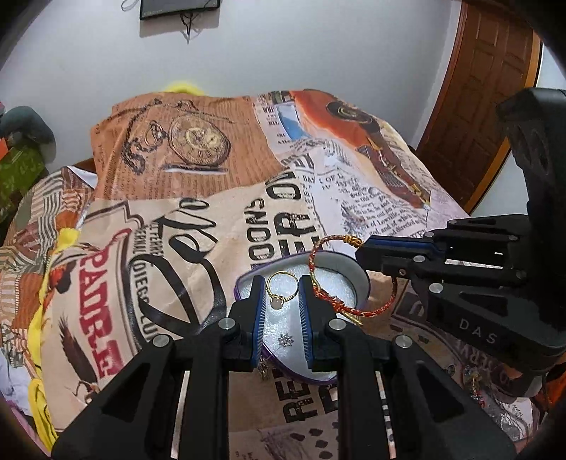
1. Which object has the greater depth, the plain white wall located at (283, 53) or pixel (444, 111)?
I think pixel (444, 111).
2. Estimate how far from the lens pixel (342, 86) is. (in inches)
Around 48 in.
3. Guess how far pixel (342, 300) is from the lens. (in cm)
Somewhere near 15 cm.
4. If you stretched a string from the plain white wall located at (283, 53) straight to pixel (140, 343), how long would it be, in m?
Roughly 1.37 m.
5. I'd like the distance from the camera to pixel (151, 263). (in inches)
Close to 6 in.
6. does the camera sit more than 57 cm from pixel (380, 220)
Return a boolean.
False
